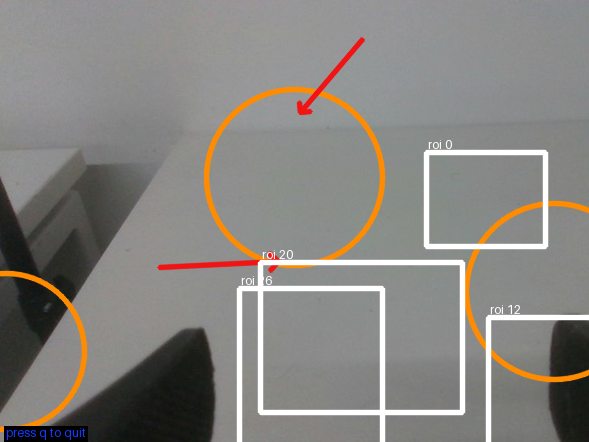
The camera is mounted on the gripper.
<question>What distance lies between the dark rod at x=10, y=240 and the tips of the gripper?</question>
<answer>The dark rod at x=10, y=240 is 38.9 cm away.</answer>
